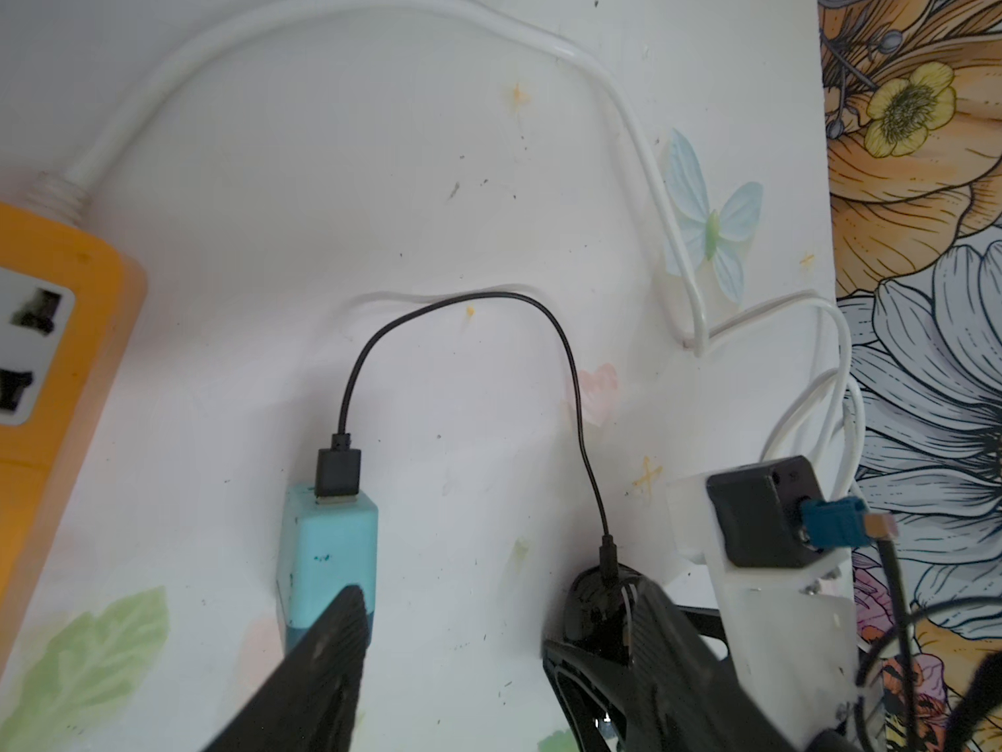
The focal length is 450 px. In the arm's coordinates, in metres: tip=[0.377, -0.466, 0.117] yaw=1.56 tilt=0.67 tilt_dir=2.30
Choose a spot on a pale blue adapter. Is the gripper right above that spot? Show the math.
Pale blue adapter: pixel (331, 546)
Where the gripper would land: (376, 480)
Error right in the picture ~ -0.024 m
Error up in the picture ~ -0.007 m
Picture right, in the arm's axes = (cos(yaw), sin(yaw)) = (cos(1.56), sin(1.56)) = (0.011, 1.000)
Picture up, in the arm's axes = (-sin(yaw), cos(yaw)) = (-1.000, 0.011)
Move = error right * picture right + error up * picture up = -0.024 * (0.011, 1.000) + (-0.007) * (-1.000, 0.011) = (0.007, -0.024) m
Target = tip + move = (0.377, -0.466) + (0.007, -0.024) = (0.384, -0.490) m
Distance to move = sqrt(0.007**2 + (-0.024)**2) = 0.025 m
Lined up (within 0.02 m)? 0.025 >= 0.02, so no
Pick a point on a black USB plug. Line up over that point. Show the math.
Black USB plug: pixel (339, 470)
Where the gripper would land: (376, 480)
Error right in the picture ~ -0.019 m
Error up in the picture ~ 0.012 m
Picture right, in the arm's axes = (cos(yaw), sin(yaw)) = (cos(1.56), sin(1.56)) = (0.011, 1.000)
Picture up, in the arm's axes = (-sin(yaw), cos(yaw)) = (-1.000, 0.011)
Move = error right * picture right + error up * picture up = -0.019 * (0.011, 1.000) + 0.012 * (-1.000, 0.011) = (-0.012, -0.019) m
Target = tip + move = (0.377, -0.466) + (-0.012, -0.019) = (0.365, -0.485) m
Distance to move = sqrt((-0.012)**2 + (-0.019)**2) = 0.022 m
Lined up before moving (within 0.02 m)? 0.022 >= 0.02, so no
